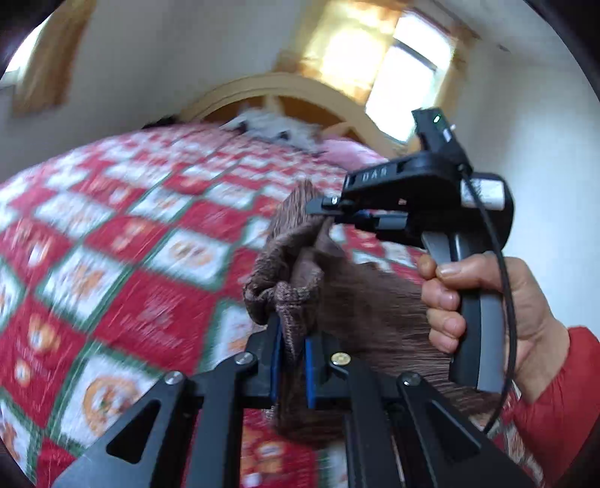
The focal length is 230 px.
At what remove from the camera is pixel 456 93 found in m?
1.23

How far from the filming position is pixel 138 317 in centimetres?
15.7

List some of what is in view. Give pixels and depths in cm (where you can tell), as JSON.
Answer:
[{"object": "quilt", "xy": [150, 300], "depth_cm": 17.5}, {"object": "garment", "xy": [360, 300]}]

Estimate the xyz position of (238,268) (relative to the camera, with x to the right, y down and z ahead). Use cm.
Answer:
(-6.2, 1.5, 25.8)

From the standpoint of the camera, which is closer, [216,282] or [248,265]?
[216,282]

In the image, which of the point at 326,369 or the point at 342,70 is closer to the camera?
the point at 326,369

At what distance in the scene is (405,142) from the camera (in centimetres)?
164.8

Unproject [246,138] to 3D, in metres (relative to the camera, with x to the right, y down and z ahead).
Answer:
(-0.247, -0.624, 1.094)

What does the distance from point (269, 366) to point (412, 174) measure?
122 millimetres

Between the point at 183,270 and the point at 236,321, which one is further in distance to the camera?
the point at 183,270

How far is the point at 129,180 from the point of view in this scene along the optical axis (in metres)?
0.33

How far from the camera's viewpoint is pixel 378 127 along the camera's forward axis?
149.3 cm

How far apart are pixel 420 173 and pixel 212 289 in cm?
20.3

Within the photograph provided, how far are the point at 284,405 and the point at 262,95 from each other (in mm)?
1796

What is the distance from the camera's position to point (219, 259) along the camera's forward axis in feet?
0.85

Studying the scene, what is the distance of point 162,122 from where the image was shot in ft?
4.16

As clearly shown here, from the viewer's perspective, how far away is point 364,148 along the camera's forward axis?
53.87 inches

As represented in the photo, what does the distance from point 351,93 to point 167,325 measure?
1897mm
